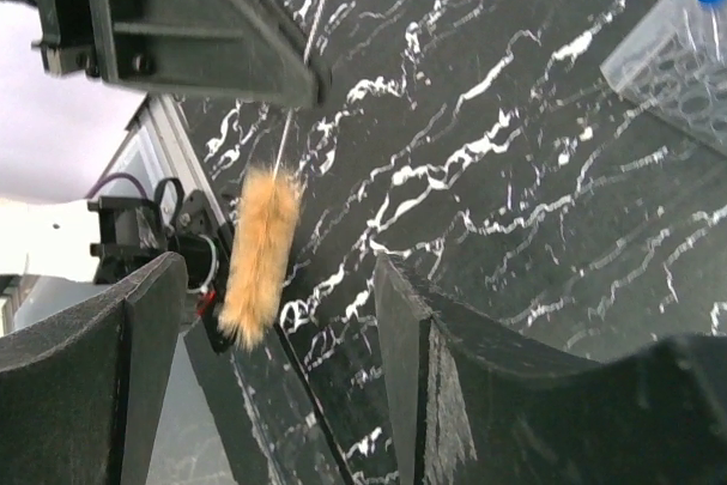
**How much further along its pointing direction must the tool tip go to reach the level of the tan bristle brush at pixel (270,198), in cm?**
Approximately 5.5 cm.

